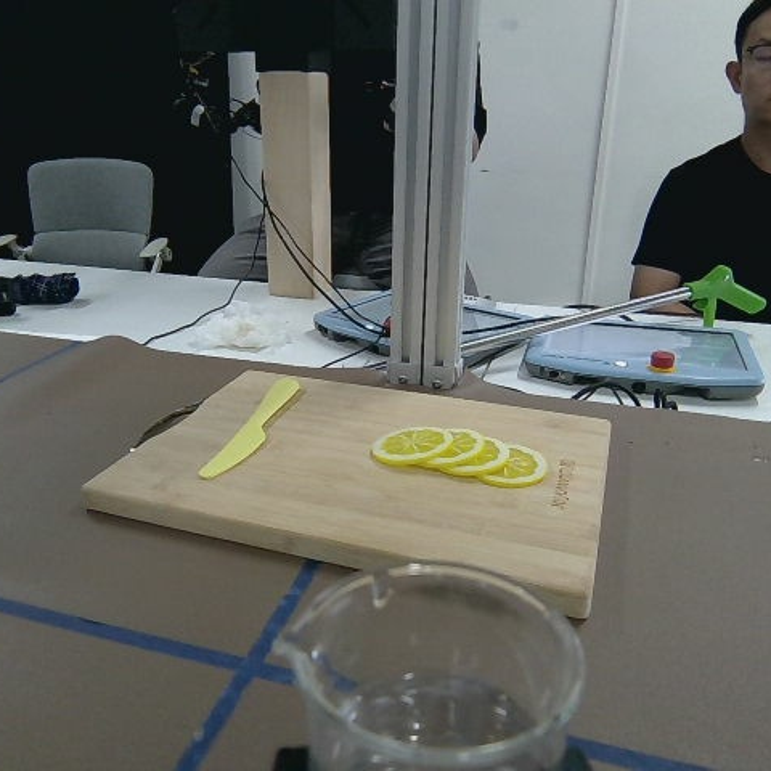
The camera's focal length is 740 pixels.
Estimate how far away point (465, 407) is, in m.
0.623
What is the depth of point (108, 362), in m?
0.775
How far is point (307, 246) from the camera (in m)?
1.369
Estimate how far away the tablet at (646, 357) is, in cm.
94.5
